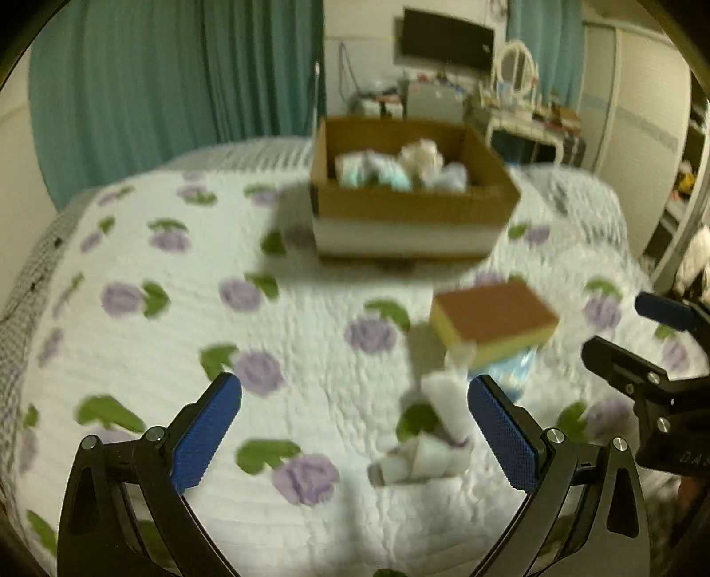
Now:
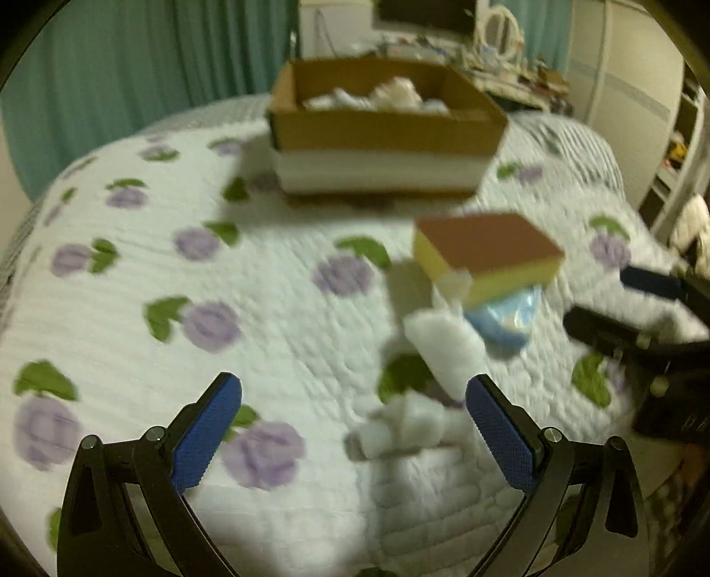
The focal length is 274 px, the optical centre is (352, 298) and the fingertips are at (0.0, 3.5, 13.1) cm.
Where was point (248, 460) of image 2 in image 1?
[294, 484]
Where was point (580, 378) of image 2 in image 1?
[563, 424]
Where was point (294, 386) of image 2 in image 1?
[329, 426]
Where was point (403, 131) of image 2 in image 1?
[426, 208]
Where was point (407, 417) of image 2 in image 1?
[419, 452]
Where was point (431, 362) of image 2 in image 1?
[440, 413]
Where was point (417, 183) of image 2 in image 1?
[437, 250]
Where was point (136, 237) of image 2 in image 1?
[184, 283]
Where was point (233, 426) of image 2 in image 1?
[279, 456]
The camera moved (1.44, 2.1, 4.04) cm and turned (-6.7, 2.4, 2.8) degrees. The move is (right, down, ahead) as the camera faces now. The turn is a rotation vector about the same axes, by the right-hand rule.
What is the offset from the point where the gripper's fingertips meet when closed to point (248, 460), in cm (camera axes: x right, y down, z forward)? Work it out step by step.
In image 1: (294, 484)
Lens distortion: too large to triangulate
Depth by eye ≈ 11.1 cm
Right of the camera ≈ -5.1 cm
Down from the camera ≈ 8.0 cm
Offset = (right, down, depth) - fingertips = (-5.1, 8.0, 11.1) - (0.0, 3.5, 13.1) = (-5.1, 4.5, -2.0) cm
Between the fingers? no
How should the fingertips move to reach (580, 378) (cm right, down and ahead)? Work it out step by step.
In image 1: (563, 424)
Lens distortion: too large to triangulate
Depth by eye ≈ 13.0 cm
Right of the camera ≈ 15.3 cm
Down from the camera ≈ 5.4 cm
Offset = (right, down, depth) - fingertips = (15.3, 5.4, 13.0) - (0.0, 3.5, 13.1) = (15.3, 1.9, -0.1) cm
Between the fingers? no
